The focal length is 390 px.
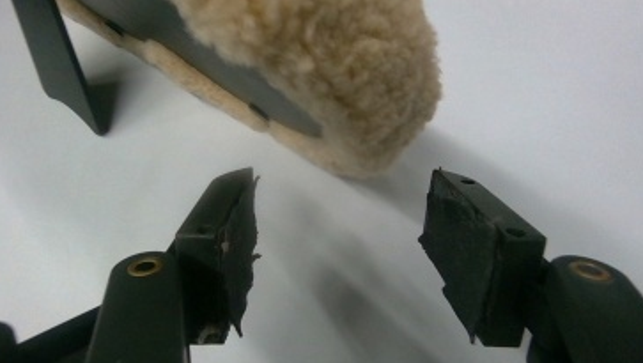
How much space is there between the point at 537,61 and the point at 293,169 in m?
0.117

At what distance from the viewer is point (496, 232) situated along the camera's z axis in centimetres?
7.3

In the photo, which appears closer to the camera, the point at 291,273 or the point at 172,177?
the point at 291,273

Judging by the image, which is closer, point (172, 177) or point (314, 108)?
point (314, 108)

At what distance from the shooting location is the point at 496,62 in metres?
0.173

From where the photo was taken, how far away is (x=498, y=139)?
0.512 ft

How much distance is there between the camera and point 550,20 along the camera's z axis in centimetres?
18.2

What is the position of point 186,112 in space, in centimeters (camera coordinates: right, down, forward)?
(-6.3, -3.2, 17.8)

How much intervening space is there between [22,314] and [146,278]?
0.382ft

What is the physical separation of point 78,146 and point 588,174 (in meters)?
0.214

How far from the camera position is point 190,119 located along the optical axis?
0.176 metres

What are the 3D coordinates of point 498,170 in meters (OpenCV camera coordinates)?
(0.067, -0.004, 0.150)

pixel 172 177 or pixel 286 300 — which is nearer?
pixel 286 300

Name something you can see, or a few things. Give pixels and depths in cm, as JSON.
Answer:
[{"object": "outer faces", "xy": [507, 232], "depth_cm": 7.3}]

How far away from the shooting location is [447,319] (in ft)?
0.416

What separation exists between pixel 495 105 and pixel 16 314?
20.6 cm

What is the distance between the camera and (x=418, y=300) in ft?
0.428

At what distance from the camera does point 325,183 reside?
154 mm
